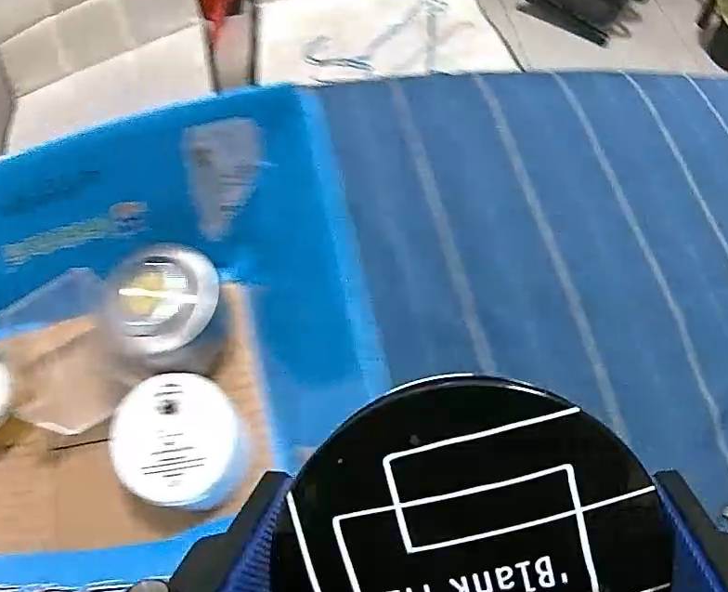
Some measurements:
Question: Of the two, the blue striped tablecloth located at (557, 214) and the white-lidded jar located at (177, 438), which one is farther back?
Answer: The blue striped tablecloth.

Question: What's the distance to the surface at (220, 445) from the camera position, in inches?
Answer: 10.3 in.

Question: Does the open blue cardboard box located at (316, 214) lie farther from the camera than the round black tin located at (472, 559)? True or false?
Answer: True.

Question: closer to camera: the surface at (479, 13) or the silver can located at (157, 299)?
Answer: The silver can located at (157, 299).

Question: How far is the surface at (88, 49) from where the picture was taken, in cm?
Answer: 88.3 cm.

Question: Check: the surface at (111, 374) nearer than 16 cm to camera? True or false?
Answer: False.

